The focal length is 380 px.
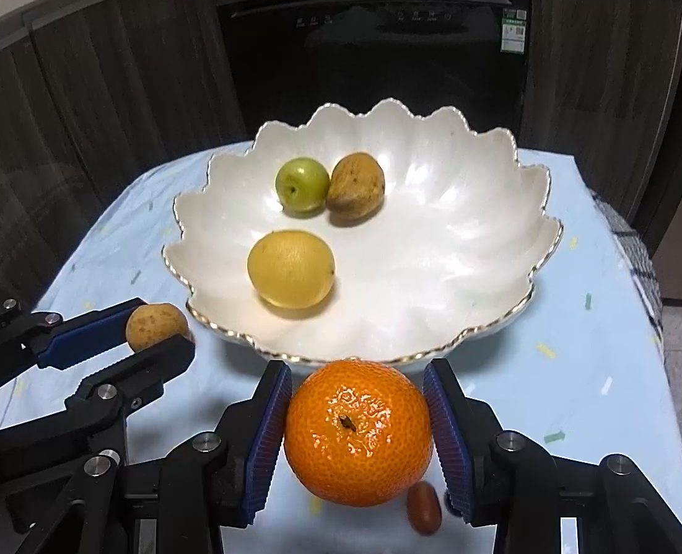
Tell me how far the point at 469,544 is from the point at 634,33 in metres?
0.793

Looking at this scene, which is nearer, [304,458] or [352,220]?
[304,458]

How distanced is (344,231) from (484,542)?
257 mm

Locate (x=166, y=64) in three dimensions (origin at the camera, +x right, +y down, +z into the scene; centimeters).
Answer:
(-32.6, -38.6, 57.0)

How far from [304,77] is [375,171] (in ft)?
1.610

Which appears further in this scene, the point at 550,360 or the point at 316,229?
the point at 316,229

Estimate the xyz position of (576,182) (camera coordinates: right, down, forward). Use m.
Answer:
(0.241, -0.096, 0.329)

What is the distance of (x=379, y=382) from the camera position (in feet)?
0.345

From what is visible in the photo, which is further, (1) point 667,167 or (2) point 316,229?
(1) point 667,167

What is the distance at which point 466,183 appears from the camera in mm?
323

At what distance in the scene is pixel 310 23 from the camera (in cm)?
60.1

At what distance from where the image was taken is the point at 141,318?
14.3 centimetres

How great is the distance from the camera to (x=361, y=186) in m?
0.314

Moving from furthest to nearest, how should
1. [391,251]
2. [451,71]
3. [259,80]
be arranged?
1. [259,80]
2. [451,71]
3. [391,251]

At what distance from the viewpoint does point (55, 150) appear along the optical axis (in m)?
0.393

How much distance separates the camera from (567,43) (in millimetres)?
500

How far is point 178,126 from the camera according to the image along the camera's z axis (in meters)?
0.648

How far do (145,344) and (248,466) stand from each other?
3.69 inches

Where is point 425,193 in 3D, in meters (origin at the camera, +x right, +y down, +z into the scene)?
(0.078, -0.078, 0.345)

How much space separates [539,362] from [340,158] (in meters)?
0.263

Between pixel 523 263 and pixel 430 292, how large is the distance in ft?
0.233

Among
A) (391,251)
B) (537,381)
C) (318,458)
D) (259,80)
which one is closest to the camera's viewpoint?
(318,458)

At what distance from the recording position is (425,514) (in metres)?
0.164
